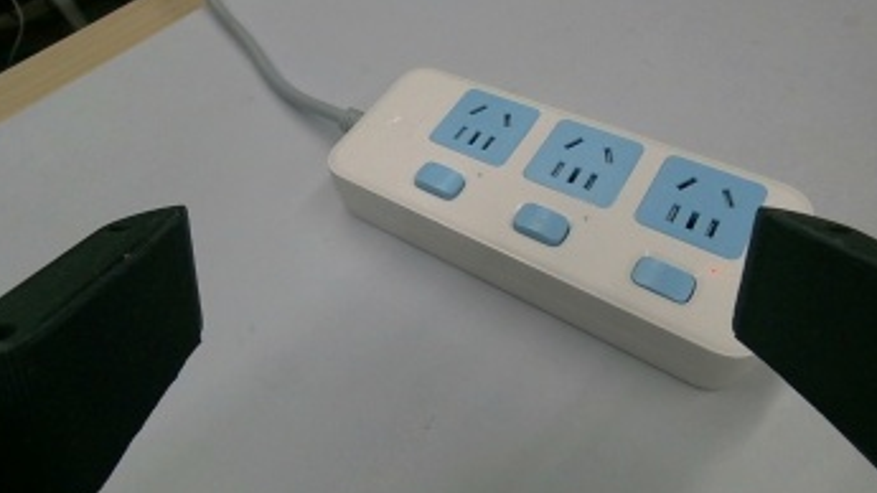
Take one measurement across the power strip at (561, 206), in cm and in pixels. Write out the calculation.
Physical size ~ 7.6 cm
Edges: (526, 300), (594, 119)
Apparent size = sqrt((594 - 526)**2 + (300 - 119)**2) = 193 px
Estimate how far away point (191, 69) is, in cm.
32.4
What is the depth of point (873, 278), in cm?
7.1
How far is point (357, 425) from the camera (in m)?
0.188
